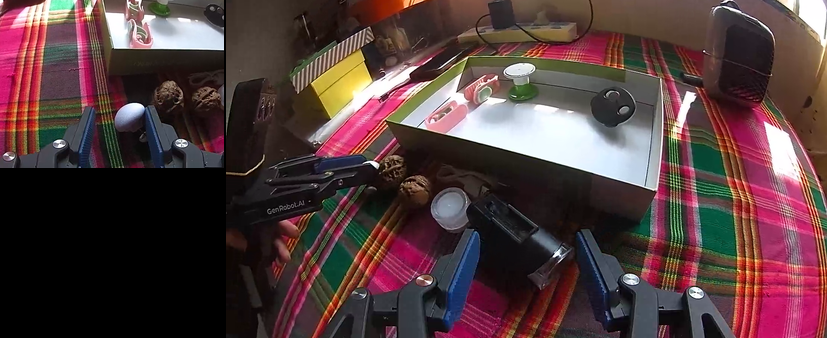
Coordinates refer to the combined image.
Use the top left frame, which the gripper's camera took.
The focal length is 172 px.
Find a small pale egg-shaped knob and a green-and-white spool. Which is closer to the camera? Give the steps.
Small pale egg-shaped knob: pixel (129, 120), depth: about 11.5 cm
Green-and-white spool: pixel (162, 1), depth: about 22.5 cm
Depths: 11.5 < 22.5
Closer to the camera: small pale egg-shaped knob
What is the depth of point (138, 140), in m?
0.125
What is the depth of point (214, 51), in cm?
15.3
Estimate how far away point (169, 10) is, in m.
0.245
